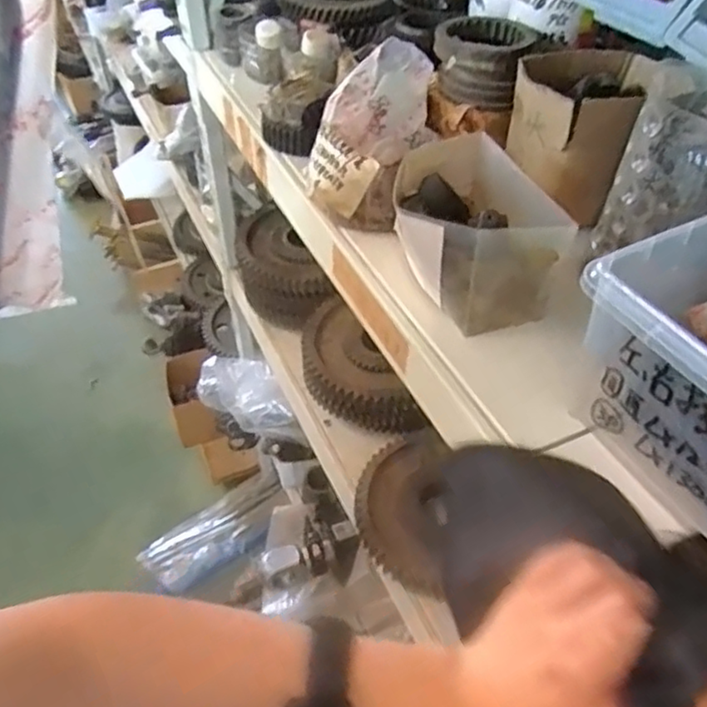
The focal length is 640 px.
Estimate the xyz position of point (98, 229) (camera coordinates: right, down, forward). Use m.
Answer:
(-0.773, -0.375, 1.947)

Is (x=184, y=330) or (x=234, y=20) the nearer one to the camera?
(x=234, y=20)

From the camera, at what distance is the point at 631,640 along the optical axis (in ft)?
1.001

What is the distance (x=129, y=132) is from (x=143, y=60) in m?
0.616

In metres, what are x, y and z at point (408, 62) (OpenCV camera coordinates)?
(0.046, -0.244, 0.538)

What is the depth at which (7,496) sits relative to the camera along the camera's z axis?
6.275 ft

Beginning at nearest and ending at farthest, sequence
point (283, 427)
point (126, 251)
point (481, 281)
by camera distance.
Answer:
1. point (481, 281)
2. point (283, 427)
3. point (126, 251)

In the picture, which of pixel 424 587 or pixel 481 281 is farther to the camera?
pixel 424 587

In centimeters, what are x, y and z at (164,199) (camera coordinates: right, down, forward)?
(-54.8, -44.7, 185.9)

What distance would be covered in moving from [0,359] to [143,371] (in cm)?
50.0

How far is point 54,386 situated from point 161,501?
0.533 m

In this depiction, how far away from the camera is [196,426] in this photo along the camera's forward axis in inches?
55.71

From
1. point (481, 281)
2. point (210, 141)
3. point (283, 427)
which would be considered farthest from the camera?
point (283, 427)

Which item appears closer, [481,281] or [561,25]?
[481,281]

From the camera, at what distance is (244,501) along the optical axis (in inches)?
60.51

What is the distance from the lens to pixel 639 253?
36.5 centimetres

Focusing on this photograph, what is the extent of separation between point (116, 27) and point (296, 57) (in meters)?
1.283

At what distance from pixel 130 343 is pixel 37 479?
1.626 ft

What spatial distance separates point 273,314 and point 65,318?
1.362 meters

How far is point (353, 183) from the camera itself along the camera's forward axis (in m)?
0.539

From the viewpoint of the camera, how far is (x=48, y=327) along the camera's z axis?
81.88 inches

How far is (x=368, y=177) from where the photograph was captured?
532mm

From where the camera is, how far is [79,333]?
204.9cm
